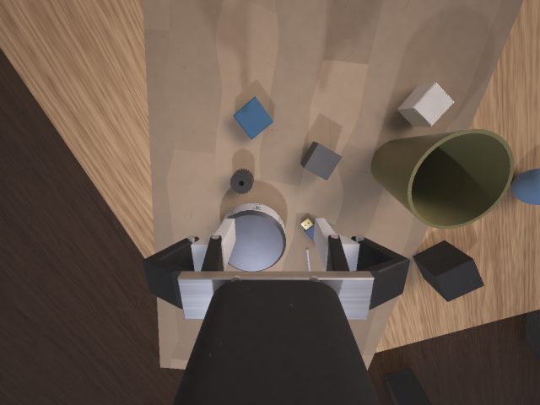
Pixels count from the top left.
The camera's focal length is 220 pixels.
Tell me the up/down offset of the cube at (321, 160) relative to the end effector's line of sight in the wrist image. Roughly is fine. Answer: A correction of 4 centimetres up.
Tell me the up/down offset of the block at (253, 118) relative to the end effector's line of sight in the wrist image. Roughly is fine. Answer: A correction of 8 centimetres up.
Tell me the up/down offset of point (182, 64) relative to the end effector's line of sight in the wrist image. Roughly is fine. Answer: A correction of 14 centimetres up.
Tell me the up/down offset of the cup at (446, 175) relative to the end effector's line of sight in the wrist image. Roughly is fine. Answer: A correction of 3 centimetres up.
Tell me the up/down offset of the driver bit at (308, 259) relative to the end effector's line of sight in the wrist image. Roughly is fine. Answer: A correction of 10 centimetres down.
